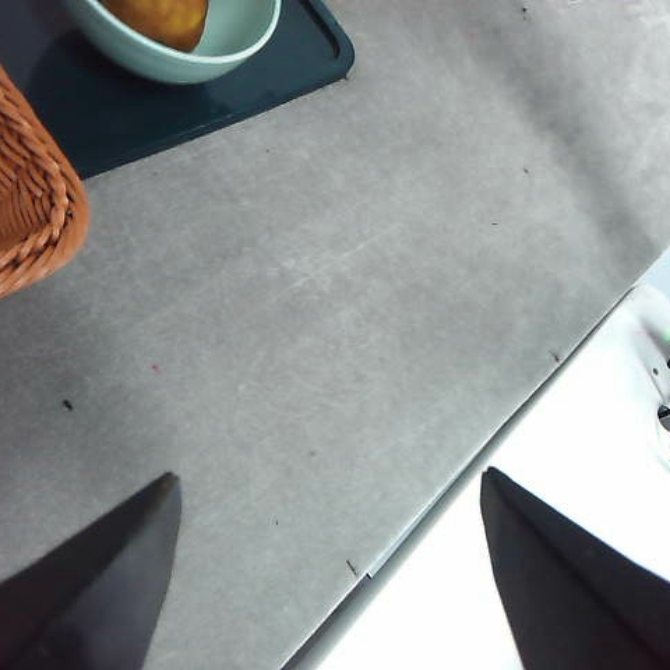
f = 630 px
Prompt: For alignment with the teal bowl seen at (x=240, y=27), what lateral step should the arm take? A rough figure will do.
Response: With respect to the gripper tips, the lateral displacement of the teal bowl is 54 mm to the left.

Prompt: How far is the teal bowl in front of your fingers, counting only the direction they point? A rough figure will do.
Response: The forward distance from the fingertips along the gripper's pointing direction to the teal bowl is 303 mm.

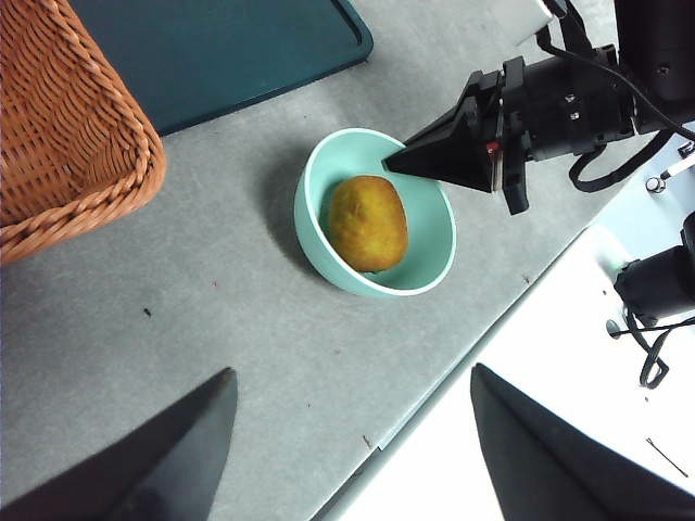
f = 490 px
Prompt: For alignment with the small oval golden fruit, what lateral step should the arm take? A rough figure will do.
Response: With respect to the gripper tips, the lateral displacement of the small oval golden fruit is 7 mm to the right.

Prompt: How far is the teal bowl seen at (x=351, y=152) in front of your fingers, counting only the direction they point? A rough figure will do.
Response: The forward distance from the fingertips along the gripper's pointing direction to the teal bowl is 253 mm.

